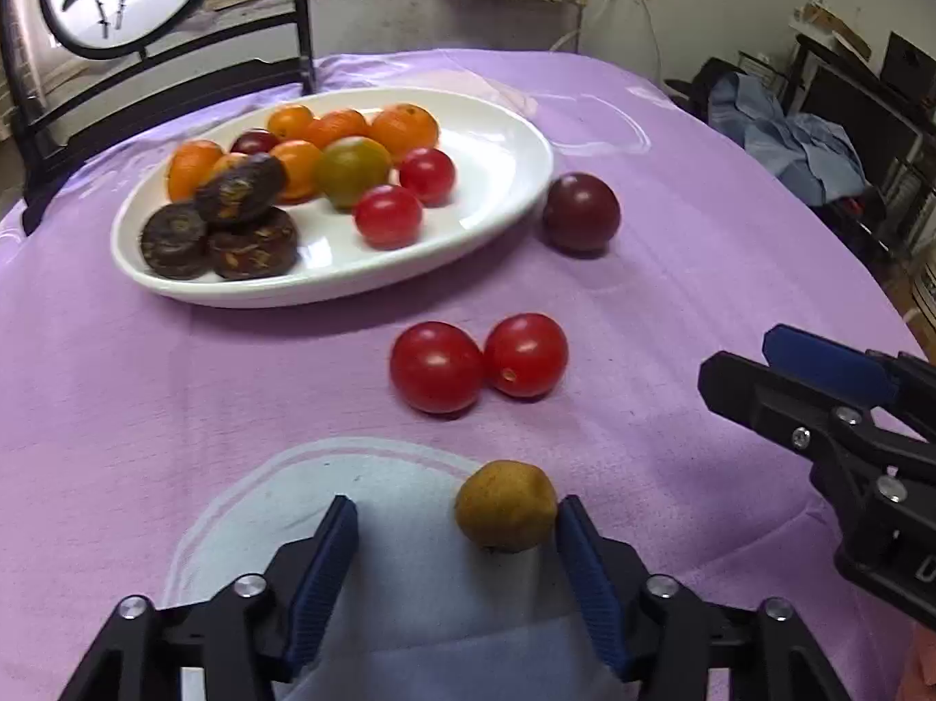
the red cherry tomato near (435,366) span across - 3 cm
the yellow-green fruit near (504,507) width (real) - 3 cm
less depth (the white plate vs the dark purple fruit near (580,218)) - the dark purple fruit
